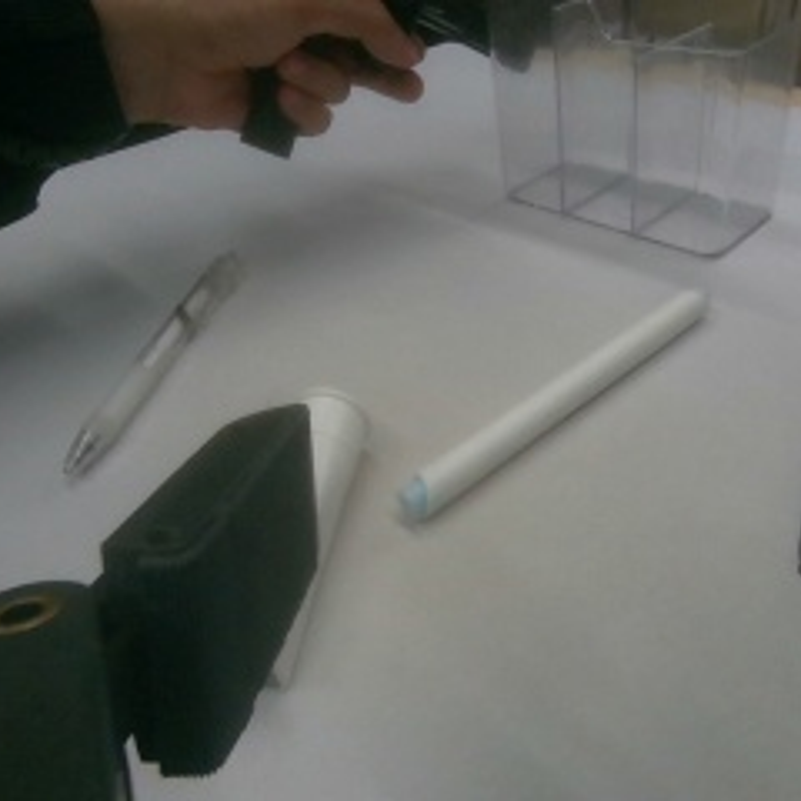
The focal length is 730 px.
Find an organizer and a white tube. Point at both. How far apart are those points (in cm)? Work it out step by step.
Organizer: pixel (642, 88), depth ≈ 29.6 cm
White tube: pixel (338, 422), depth ≈ 22.2 cm
Offset in the image plane ≈ 17.2 cm
Depth offset = 29.6 − 22.2 = 7.4 cm
Straight-line distance = √(offset in the image plane² + depth offset²) = √(17.2² + 7.4²) = 18.7 cm
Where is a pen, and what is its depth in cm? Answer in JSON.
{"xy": [111, 415], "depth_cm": 26.9}
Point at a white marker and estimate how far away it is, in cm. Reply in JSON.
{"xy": [455, 472], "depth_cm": 21.8}
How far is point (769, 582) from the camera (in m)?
0.191
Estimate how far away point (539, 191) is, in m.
0.371
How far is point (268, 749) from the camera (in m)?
0.167
